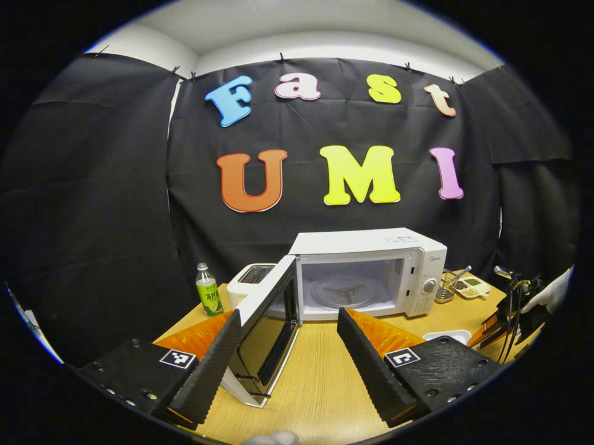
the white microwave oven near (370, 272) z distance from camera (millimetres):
595
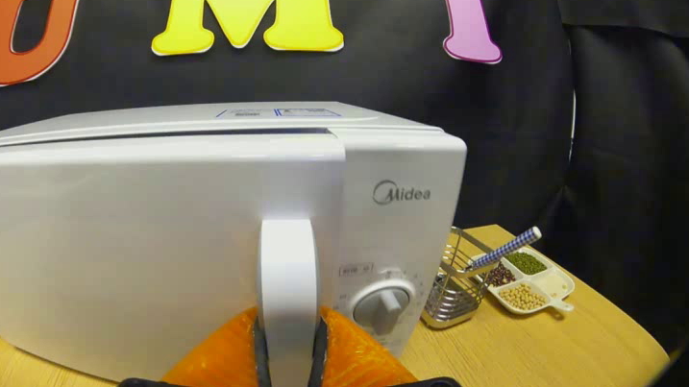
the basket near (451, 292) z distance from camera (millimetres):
308
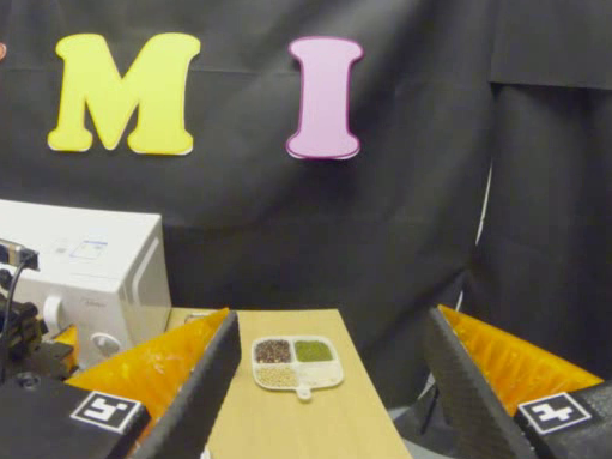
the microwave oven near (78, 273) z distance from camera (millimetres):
472
